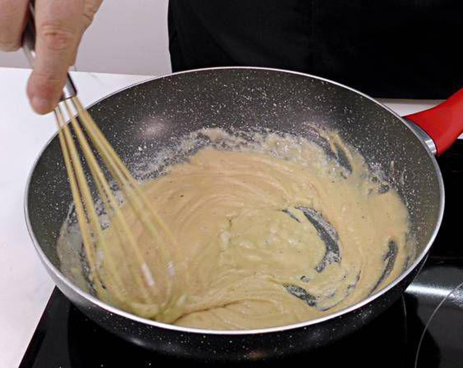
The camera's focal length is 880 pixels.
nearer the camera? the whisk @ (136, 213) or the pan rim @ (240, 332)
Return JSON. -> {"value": "pan rim"}
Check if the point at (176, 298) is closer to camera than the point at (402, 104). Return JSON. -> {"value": true}
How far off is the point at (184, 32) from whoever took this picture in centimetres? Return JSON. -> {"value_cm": 77.9}
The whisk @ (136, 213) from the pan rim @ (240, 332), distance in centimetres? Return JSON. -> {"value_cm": 16.6}
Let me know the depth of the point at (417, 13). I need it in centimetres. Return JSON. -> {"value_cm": 67.7}
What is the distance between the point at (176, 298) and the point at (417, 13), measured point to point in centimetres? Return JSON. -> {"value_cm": 28.7}
